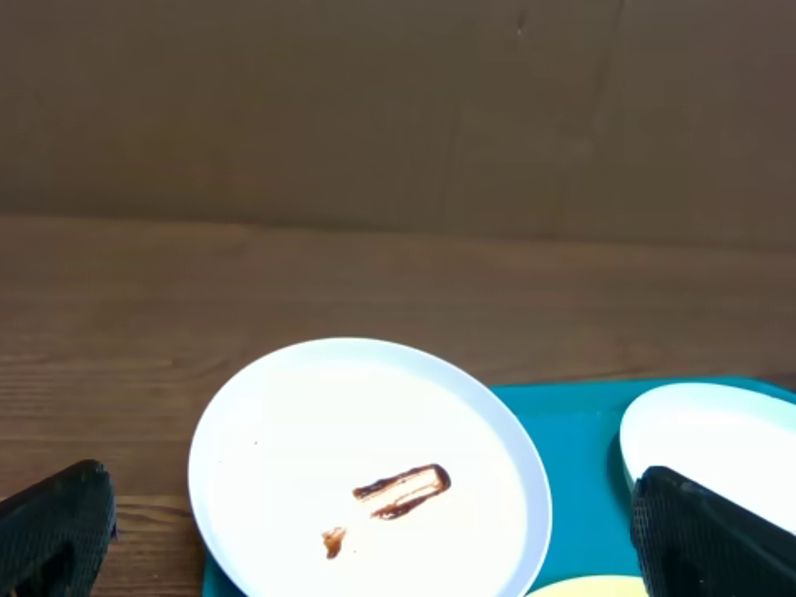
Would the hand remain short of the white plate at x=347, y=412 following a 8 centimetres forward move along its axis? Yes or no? Yes
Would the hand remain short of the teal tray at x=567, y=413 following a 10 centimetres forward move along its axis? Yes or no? Yes
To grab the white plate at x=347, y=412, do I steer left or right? left
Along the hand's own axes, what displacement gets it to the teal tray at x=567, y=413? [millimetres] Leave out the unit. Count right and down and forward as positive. [+130, +156, +221]
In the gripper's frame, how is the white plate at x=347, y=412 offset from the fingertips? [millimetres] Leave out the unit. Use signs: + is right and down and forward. [-16, +129, +188]
